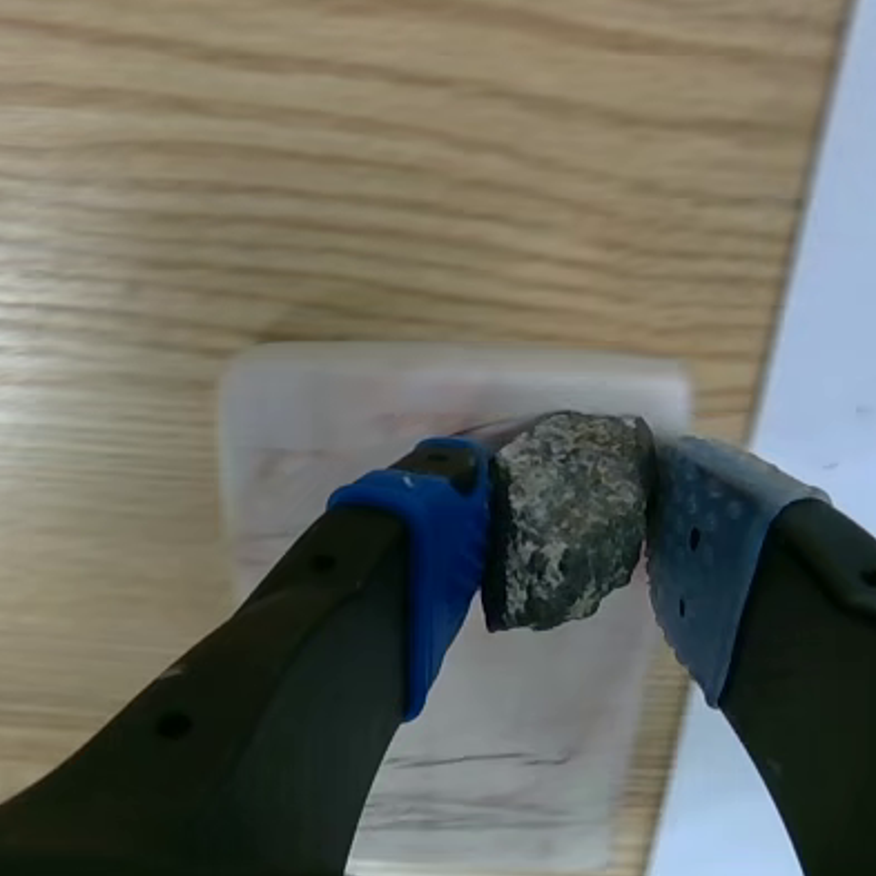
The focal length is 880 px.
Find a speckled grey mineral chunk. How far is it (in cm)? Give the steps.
Position in the image: (576, 480)
Endpoints: (493, 518), (644, 530)
Size in pixels = √((644 − 493)² + (530 − 518)²) = 151 px
Actual size ≈ 2.2 cm
Distance = focal length × actual size / size in pixels = 880 × 2.2 / 151 = 12.8 cm
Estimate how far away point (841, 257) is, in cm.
10.6
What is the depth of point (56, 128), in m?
0.10
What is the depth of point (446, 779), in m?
0.14
